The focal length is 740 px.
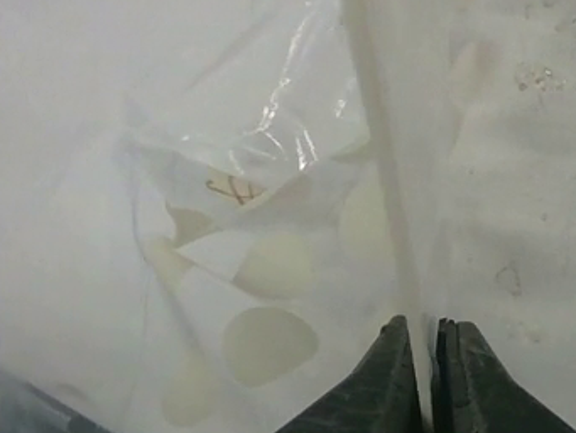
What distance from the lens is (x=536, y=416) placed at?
3.45 inches

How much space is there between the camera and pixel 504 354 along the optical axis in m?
0.280

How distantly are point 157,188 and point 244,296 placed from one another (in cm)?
8.3

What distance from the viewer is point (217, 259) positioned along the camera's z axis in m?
0.385

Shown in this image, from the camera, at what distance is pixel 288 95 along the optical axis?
14.16 inches

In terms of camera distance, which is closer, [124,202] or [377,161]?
[377,161]

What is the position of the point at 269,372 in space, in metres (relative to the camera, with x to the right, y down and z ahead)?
(-0.007, 0.075, 0.361)

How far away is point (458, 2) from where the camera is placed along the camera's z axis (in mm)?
301

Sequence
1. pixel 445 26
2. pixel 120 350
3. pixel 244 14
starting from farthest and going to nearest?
pixel 120 350
pixel 244 14
pixel 445 26

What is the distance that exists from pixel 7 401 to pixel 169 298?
0.159 m

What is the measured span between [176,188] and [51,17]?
15.5 cm

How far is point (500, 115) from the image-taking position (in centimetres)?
28.6

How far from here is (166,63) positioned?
416 mm

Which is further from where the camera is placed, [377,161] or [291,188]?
[291,188]

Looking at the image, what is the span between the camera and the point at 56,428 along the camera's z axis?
1.516 ft

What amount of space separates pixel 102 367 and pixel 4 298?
10.2cm

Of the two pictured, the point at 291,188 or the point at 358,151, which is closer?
the point at 358,151

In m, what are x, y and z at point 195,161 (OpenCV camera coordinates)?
(-0.045, -0.028, 0.398)

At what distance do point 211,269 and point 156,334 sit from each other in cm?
5.3

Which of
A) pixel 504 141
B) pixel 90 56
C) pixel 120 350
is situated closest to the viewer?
pixel 504 141

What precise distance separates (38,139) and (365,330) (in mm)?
262

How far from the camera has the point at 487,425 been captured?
8.4cm

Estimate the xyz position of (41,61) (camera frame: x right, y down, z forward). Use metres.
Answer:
(-0.145, -0.094, 0.489)
